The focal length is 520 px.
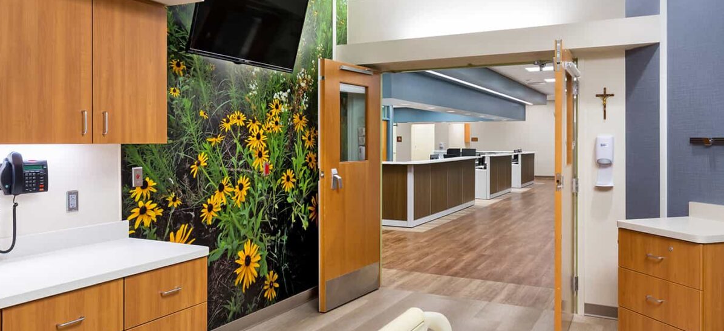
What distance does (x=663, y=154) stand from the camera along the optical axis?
3653 mm

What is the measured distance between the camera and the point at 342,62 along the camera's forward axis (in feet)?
13.8

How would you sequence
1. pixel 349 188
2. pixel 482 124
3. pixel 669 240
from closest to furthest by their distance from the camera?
pixel 669 240, pixel 349 188, pixel 482 124

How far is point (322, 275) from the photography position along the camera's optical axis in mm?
3993

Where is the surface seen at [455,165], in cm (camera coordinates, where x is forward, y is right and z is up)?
(984, 176, -1)

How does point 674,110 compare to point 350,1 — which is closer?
point 674,110

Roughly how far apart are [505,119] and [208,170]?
1369 cm

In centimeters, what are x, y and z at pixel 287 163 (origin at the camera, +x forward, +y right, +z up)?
(403, -57, 1)

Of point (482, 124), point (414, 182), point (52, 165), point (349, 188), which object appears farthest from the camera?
point (482, 124)

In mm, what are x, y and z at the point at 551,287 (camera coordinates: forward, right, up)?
(4842, 1760, -1133)

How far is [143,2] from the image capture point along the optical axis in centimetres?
252

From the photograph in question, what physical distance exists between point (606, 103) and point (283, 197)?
252 cm

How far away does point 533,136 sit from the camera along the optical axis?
730 inches

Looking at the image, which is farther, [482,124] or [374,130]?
[482,124]

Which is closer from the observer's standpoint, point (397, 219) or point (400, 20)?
point (400, 20)

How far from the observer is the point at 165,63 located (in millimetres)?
2651

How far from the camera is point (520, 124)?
18713mm

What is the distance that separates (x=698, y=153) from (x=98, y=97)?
3.59 m

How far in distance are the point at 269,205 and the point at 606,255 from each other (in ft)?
8.43

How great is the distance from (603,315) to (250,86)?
3126mm

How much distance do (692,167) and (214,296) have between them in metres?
3.27

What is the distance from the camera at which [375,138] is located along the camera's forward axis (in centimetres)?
466

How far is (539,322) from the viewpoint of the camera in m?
3.84
